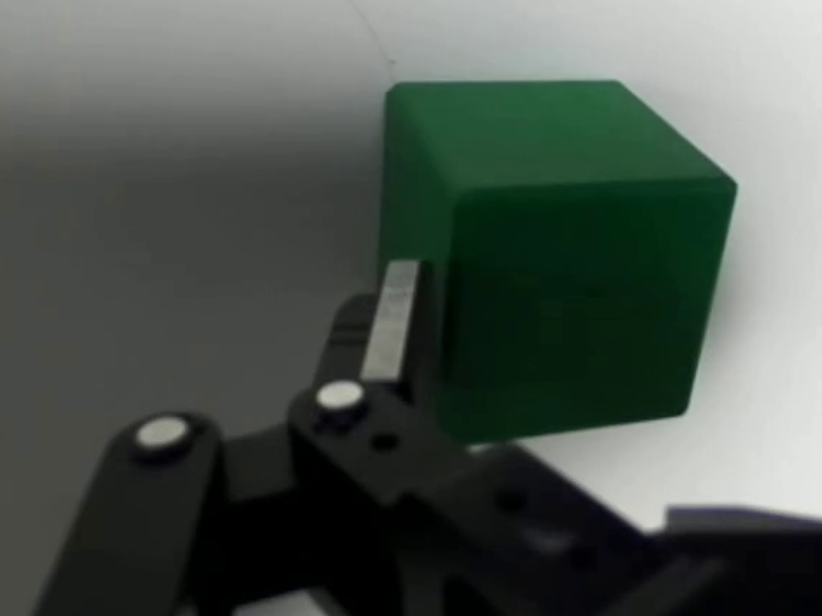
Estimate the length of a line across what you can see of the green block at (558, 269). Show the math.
Physical size ≈ 6.8 cm
Endpoints: (556, 80), (560, 431)
Size in pixels = √((560 - 556)² + (431 - 80)²) = 351 px
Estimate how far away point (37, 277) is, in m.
0.186
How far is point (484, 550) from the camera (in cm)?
8.4
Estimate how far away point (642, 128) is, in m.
0.184
